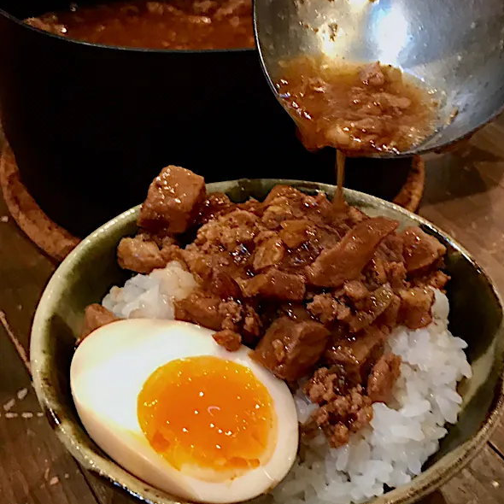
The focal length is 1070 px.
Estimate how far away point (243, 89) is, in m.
0.329
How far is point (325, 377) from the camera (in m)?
0.272
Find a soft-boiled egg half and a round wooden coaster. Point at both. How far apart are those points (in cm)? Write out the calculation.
Soft-boiled egg half: pixel (184, 409), depth ≈ 26.3 cm
Round wooden coaster: pixel (65, 241), depth ≈ 36.9 cm
Gap across the image ≈ 6.9 cm
Depth gap = 36.9 - 26.3 = 10.6 cm
Straight-line distance = √(gap across the image² + depth gap²) = √(6.9² + 10.6²) = 12.6 cm
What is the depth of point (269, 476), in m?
0.258
